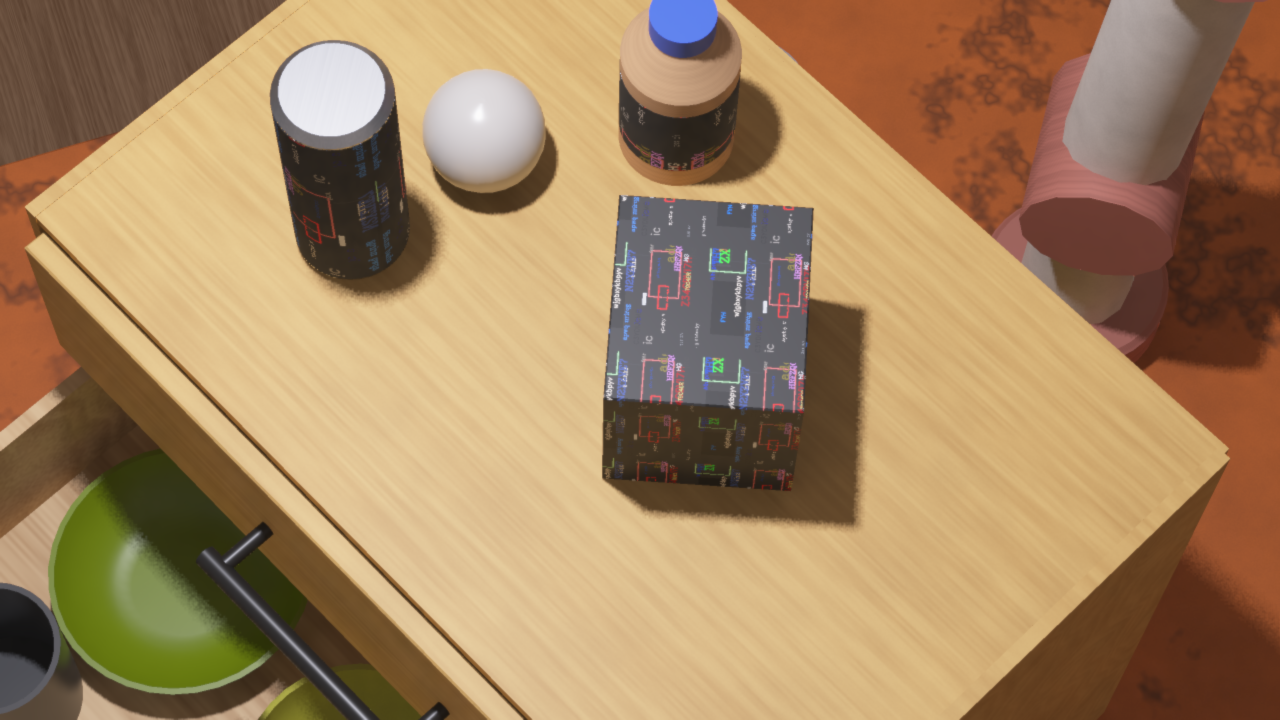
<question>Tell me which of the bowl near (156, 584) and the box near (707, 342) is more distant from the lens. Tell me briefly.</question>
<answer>Farther: the bowl</answer>
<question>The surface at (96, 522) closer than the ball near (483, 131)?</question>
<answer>no</answer>
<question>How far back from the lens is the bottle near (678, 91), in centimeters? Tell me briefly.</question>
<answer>Somewhere near 137 cm.</answer>
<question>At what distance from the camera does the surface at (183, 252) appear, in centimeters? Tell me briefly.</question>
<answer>The depth is 143 cm.</answer>
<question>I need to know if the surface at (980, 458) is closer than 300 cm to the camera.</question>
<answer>yes</answer>
